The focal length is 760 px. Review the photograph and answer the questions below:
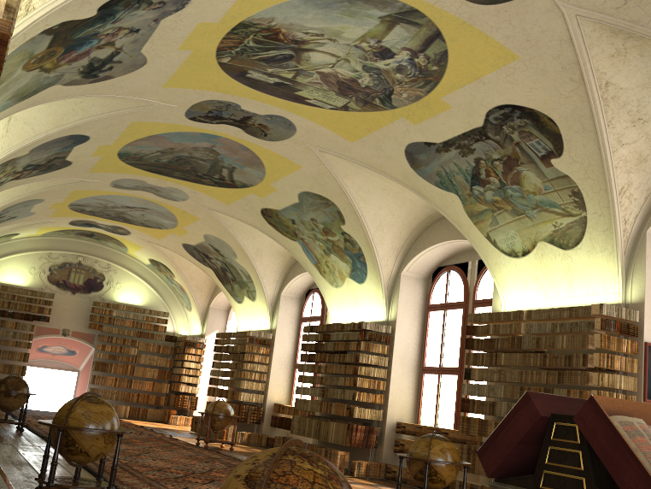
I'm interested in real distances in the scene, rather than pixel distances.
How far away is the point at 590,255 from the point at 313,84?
6007 millimetres

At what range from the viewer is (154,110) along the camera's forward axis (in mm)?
16050

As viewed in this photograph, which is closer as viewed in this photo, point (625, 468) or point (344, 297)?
point (625, 468)

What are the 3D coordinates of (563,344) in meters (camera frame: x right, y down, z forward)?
(4.12, 1.74, 13.18)

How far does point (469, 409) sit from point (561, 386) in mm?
1905

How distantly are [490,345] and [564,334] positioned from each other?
5.34ft

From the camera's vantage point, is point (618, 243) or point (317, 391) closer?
point (618, 243)

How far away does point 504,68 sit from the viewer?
12048 millimetres

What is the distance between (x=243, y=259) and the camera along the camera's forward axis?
2667cm

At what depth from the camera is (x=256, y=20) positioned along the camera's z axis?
11.7m

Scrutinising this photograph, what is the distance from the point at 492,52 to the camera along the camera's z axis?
38.6 feet

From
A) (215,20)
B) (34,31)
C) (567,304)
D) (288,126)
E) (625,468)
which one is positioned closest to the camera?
(625,468)

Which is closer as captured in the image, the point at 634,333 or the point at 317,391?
the point at 634,333

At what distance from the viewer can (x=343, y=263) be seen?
70.4 ft

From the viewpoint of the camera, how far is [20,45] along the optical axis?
9.38m

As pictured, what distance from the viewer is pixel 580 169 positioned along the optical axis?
13.0m

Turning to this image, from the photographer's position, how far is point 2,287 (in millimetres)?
31379

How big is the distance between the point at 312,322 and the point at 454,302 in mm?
8176

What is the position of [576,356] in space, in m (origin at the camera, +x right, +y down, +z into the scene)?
(4.25, 1.89, 12.88)

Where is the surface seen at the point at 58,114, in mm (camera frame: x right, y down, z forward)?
(-5483, -2659, 15485)

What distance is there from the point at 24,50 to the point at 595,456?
8204mm

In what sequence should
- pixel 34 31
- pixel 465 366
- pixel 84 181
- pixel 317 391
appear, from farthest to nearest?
1. pixel 84 181
2. pixel 317 391
3. pixel 465 366
4. pixel 34 31

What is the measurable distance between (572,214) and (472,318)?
3.11m
